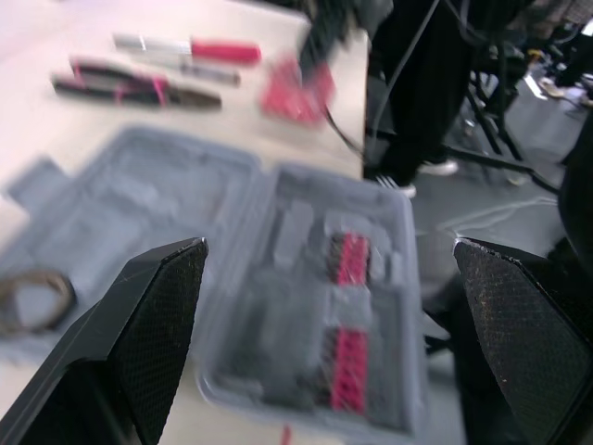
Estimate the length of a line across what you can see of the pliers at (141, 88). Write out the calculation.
Real size ≈ 16.1 cm
Opposite edges: (69, 75), (220, 102)
Size in the image = √((220 − 69)² + (102 − 75)²) = 153 px
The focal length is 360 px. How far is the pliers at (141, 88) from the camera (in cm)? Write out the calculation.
Depth = focal length × real size ÷ size in the image = 360 × 16.1 ÷ 153 = 37.9 cm
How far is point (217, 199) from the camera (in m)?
0.28
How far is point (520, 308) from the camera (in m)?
0.07
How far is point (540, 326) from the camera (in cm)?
6.6
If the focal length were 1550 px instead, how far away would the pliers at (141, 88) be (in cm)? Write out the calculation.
Depth = focal length × real size ÷ size in the image = 1550 × 16.1 ÷ 153 = 163.1 cm
